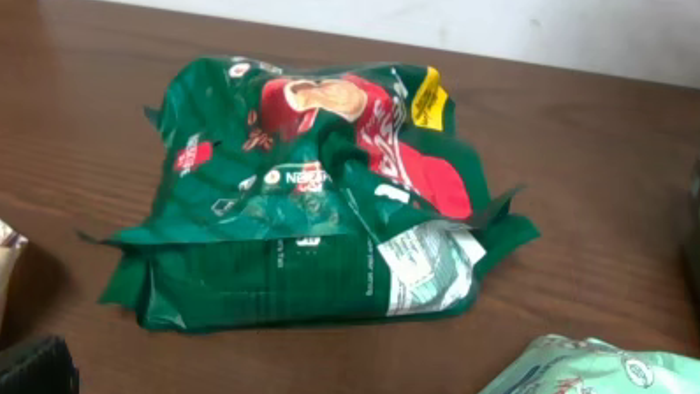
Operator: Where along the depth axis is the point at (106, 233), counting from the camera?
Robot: 36.3 centimeters
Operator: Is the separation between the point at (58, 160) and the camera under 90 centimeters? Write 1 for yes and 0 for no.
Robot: 1
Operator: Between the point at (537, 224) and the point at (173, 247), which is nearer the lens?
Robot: the point at (173, 247)
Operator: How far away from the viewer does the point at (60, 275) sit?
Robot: 33.3 centimeters
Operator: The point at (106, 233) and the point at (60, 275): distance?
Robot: 4.0 centimeters
